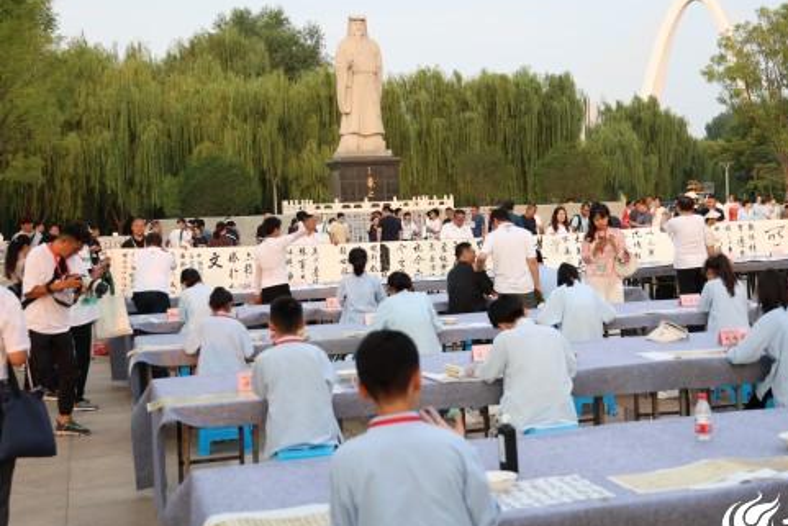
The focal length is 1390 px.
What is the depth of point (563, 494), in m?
4.430
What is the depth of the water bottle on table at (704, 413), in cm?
527.7
